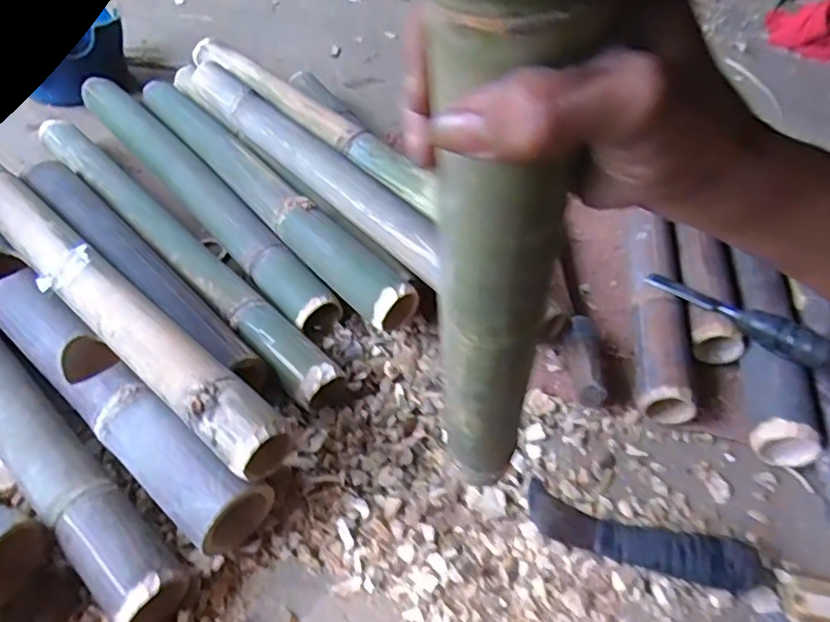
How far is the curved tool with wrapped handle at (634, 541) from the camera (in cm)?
54.2
